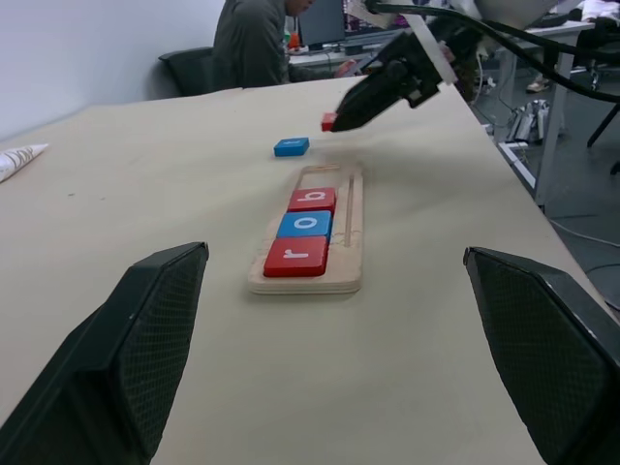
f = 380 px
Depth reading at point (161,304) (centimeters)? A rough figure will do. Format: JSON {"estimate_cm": 7}
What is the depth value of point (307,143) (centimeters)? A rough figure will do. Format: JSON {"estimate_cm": 38}
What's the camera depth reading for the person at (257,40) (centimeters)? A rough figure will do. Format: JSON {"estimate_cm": 91}
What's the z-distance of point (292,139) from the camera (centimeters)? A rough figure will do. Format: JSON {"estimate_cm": 39}
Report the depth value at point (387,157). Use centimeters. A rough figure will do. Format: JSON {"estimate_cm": 33}
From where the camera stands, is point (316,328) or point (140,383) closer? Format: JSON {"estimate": "point (140,383)"}
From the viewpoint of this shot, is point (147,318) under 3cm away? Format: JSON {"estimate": false}
